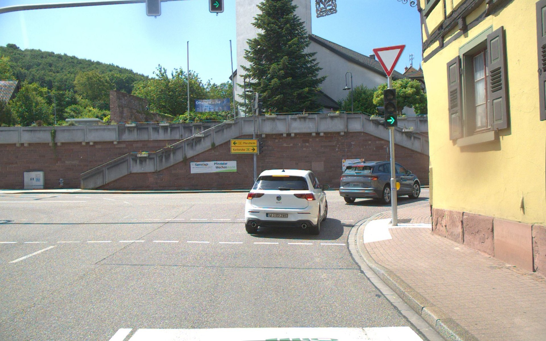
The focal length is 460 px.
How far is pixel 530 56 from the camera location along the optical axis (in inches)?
235

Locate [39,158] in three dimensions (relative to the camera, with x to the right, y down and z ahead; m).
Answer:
(-19.22, -0.72, 37.13)

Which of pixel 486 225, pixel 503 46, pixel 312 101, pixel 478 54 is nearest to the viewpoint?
pixel 503 46

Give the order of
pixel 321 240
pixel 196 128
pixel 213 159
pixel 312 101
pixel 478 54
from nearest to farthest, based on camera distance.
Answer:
pixel 478 54
pixel 321 240
pixel 213 159
pixel 196 128
pixel 312 101

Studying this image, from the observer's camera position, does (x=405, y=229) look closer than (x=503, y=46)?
No

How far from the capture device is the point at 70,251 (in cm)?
858

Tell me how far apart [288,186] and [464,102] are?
393cm

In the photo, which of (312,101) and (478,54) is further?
(312,101)

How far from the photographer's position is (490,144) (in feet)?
23.5

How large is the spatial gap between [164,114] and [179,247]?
5113cm

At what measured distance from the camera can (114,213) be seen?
15687 millimetres

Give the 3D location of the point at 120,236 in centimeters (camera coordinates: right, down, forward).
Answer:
(-351, 146, 1023)

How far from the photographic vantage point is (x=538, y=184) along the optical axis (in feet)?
19.4

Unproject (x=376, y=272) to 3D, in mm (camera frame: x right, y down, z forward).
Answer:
(1472, 1488, 6816)

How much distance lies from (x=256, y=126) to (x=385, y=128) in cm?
983

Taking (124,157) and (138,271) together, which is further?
(124,157)

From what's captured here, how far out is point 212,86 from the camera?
56.1 metres

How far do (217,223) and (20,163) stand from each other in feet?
102

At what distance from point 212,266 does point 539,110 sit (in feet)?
16.5

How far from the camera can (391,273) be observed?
20.9ft

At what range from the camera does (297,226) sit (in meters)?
9.94

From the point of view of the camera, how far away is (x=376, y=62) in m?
11.6

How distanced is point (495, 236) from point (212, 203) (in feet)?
44.6
